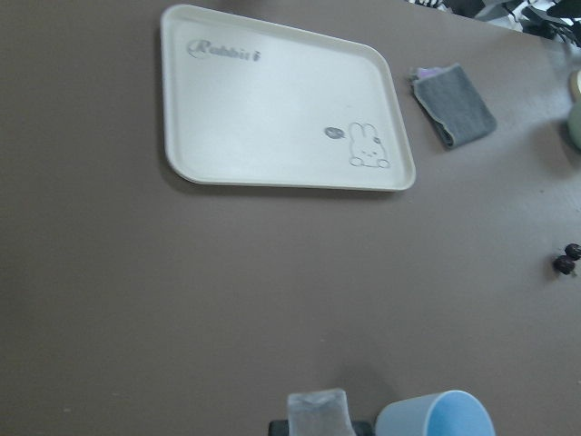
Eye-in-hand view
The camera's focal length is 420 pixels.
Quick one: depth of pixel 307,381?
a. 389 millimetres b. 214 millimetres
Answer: a
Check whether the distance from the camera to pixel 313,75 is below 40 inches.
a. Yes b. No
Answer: a
